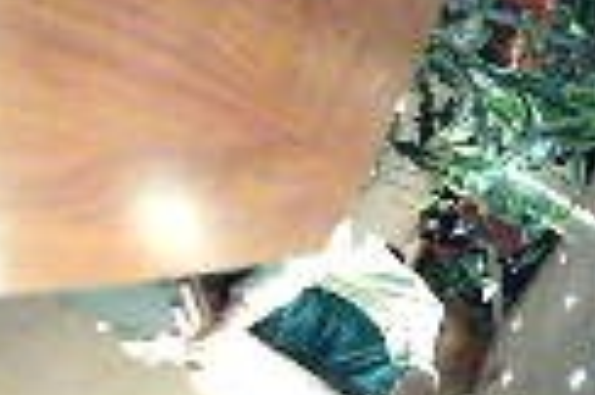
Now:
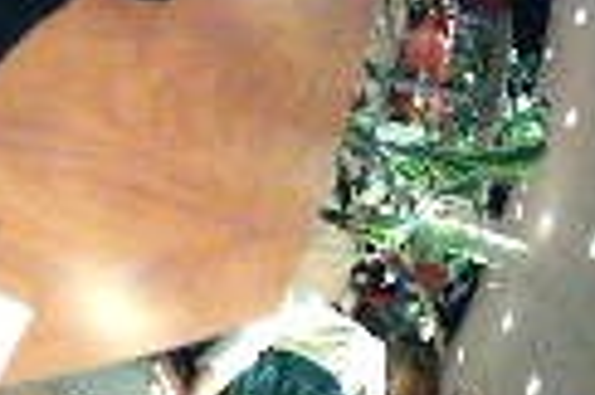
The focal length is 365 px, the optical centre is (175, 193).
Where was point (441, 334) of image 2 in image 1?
[501, 299]
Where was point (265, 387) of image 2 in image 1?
[303, 328]
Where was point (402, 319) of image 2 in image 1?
[465, 275]
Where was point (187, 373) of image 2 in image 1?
[219, 300]
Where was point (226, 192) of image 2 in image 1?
[234, 71]
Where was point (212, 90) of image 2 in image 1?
out of view
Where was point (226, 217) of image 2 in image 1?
[236, 109]
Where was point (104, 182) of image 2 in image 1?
out of view
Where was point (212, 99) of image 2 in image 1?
out of view
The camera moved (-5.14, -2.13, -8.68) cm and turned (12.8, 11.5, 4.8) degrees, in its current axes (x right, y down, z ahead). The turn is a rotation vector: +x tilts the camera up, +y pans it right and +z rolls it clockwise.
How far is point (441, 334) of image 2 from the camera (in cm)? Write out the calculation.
In image 1: (501, 299)
Lens distortion: too large to triangulate
Depth by eye ~ 591.2 cm
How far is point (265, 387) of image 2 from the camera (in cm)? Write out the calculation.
In image 1: (303, 328)
Lens distortion: too large to triangulate
Depth by eye ~ 79.1 cm
